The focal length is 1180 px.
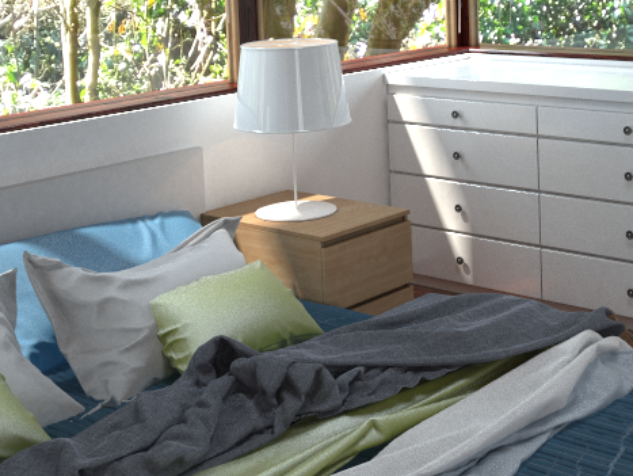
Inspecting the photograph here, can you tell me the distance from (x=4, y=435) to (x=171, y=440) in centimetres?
41

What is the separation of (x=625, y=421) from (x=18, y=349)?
153cm

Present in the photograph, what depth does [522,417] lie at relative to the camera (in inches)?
108

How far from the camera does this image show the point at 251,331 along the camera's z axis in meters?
3.36

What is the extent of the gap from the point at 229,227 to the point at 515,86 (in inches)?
49.1

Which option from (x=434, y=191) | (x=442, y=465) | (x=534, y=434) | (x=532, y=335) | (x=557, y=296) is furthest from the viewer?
(x=434, y=191)

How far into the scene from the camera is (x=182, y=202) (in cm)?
418

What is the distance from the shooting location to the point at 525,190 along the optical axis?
14.8 feet

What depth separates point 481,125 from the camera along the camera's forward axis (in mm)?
4569

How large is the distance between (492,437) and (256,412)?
52 cm

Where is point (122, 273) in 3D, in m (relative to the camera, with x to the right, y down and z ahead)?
(-0.54, 0.09, 3.48)

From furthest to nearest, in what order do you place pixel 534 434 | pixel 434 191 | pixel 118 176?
1. pixel 434 191
2. pixel 118 176
3. pixel 534 434

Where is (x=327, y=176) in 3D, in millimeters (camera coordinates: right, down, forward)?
(42, -240, 4724)

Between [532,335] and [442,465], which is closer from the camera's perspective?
[442,465]

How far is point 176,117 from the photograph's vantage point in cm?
415

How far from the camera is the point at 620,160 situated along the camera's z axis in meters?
4.17

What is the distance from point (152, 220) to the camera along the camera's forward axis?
155 inches

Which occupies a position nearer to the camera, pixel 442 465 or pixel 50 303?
pixel 442 465

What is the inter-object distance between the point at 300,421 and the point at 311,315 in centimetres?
93

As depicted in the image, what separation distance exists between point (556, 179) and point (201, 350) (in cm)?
190

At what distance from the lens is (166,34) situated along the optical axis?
13.9 feet

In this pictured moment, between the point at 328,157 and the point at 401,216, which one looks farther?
the point at 328,157

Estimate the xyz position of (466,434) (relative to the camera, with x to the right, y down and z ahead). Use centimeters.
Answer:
(34, 43, 276)
